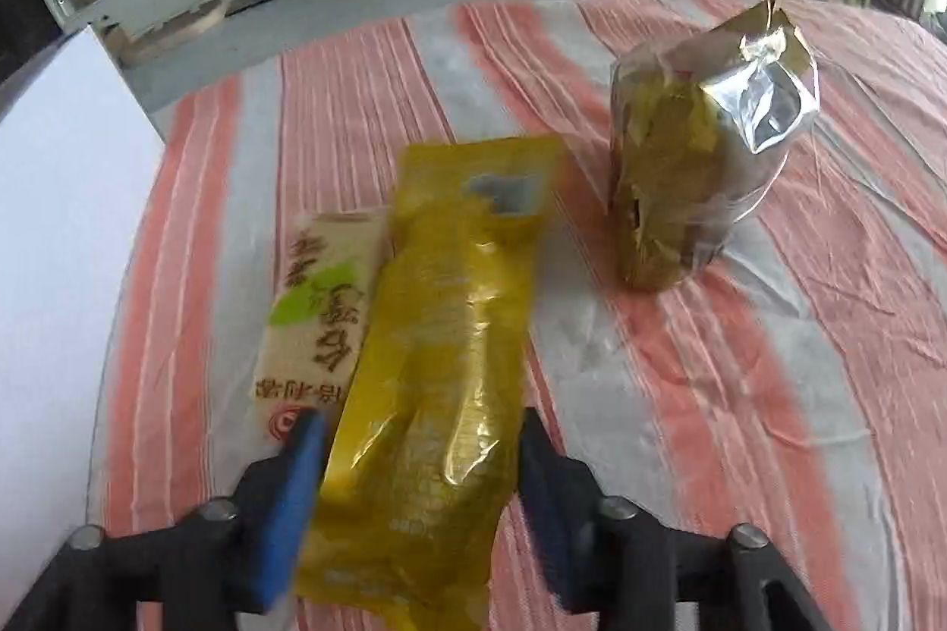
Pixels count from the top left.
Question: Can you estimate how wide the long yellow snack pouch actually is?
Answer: ~4.5 cm

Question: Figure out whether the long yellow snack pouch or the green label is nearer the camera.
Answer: the long yellow snack pouch

